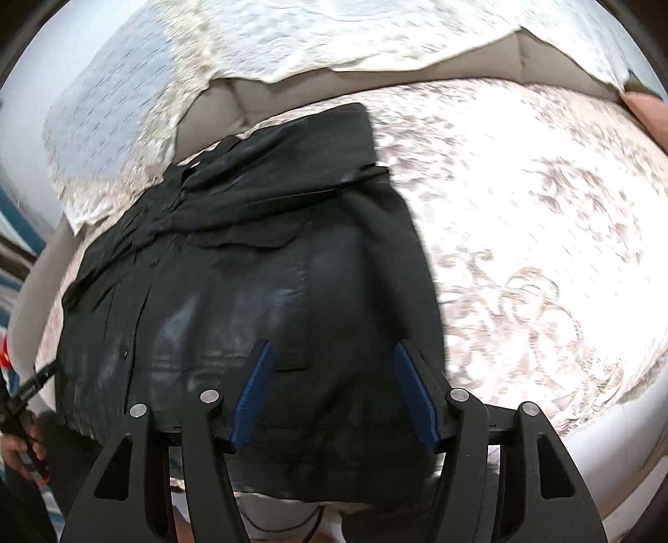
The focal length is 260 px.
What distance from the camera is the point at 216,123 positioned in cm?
43.3

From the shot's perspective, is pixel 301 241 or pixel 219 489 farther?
pixel 301 241

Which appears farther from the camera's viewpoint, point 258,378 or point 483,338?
point 483,338

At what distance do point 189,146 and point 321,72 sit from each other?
322mm

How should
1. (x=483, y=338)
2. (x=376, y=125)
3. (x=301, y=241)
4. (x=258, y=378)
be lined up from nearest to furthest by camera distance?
(x=258, y=378), (x=483, y=338), (x=301, y=241), (x=376, y=125)

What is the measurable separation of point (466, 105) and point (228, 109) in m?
0.45

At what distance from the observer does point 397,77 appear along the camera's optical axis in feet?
1.20

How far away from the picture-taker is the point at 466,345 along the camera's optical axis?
0.12m

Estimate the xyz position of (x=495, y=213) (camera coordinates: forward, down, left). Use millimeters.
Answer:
(154, -48, -115)

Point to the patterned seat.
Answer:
[542,250]

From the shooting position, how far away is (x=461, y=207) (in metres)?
0.17

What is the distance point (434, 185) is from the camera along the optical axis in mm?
186

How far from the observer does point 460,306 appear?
0.13 m

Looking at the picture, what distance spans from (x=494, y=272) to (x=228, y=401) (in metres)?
0.15

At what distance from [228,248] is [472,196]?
0.20 meters

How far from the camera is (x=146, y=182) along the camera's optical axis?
1.502 ft

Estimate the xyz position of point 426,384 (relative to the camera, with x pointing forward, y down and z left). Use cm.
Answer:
(7.9, 3.5, -3.1)

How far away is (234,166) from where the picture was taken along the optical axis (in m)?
0.27
